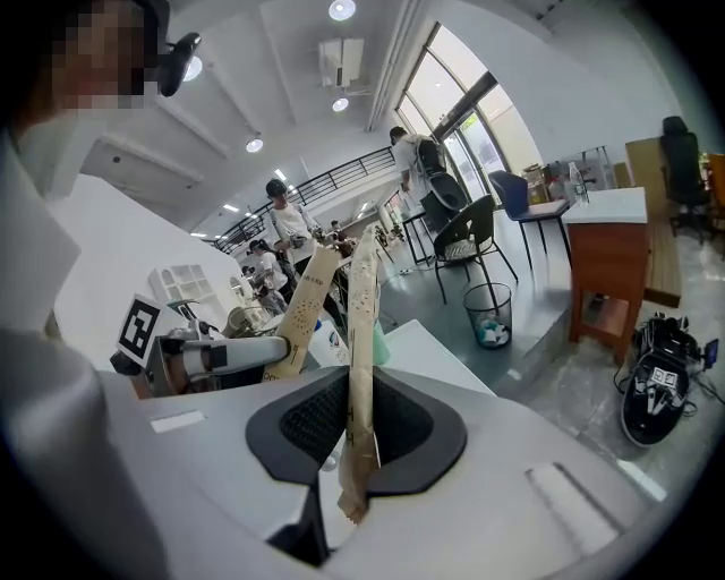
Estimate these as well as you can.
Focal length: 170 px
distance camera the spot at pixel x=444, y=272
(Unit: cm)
about 188.9 cm
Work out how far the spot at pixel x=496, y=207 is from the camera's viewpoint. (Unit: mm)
about 3383 mm
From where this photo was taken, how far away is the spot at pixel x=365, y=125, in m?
about 5.134 m
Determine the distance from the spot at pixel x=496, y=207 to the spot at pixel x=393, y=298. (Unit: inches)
about 152.7 in
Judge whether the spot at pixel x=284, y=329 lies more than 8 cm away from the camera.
yes
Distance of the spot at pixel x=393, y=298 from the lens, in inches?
about 75.4 in
